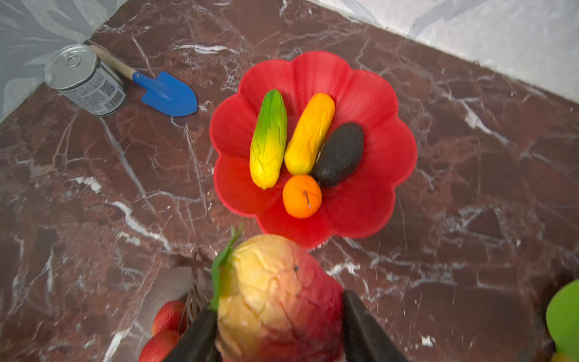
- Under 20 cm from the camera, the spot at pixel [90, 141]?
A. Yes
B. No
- B
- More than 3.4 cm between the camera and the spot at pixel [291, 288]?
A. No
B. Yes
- B
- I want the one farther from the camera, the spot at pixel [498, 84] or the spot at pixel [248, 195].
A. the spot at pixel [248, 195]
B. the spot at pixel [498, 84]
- B
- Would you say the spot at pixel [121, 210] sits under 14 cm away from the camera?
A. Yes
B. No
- B
